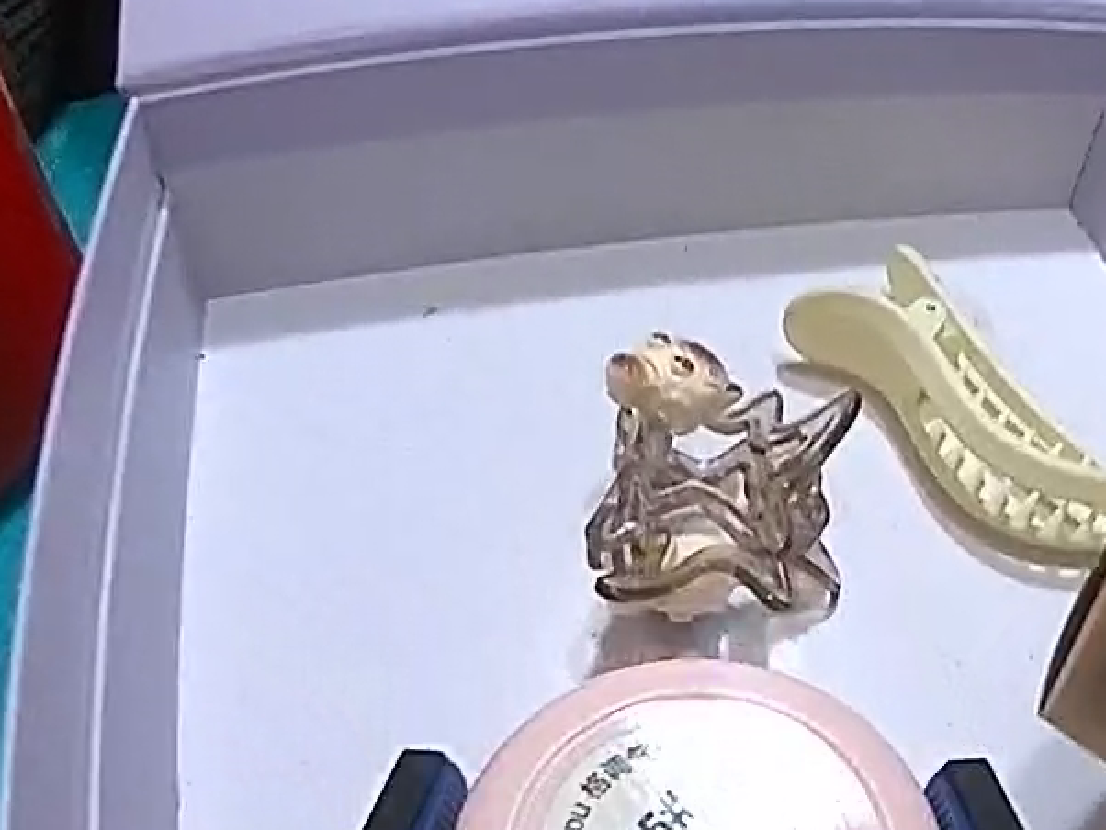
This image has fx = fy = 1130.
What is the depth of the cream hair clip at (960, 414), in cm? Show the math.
True span ~ 2.6 cm
Endpoints: (911, 464), (1006, 369)
Span in the image = sqrt((1006 - 911)**2 + (464 - 369)**2) = 134 px
Distance = focal length * true span / span in the image = 1130 * 2.6 / 134 = 21.9 cm
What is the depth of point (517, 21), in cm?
20.4
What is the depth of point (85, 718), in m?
0.134
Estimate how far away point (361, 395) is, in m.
0.219
